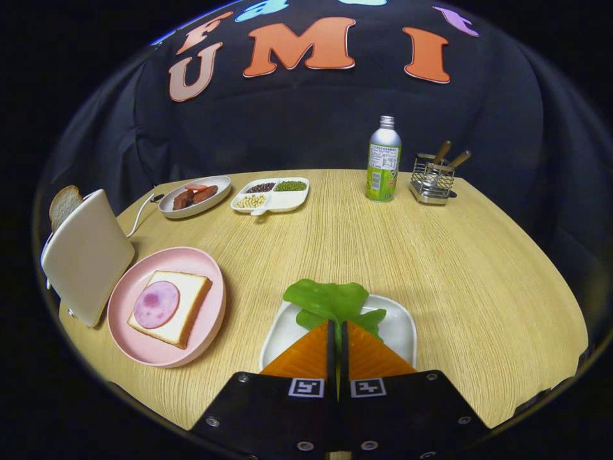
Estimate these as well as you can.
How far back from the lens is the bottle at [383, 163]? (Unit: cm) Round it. 37 centimeters
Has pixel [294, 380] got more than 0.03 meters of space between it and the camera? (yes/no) yes
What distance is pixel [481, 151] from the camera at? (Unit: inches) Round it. 19 inches
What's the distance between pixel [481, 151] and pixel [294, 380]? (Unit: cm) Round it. 85 centimeters
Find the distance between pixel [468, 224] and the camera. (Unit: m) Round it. 0.33 meters
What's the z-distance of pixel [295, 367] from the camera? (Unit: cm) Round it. 8 centimeters
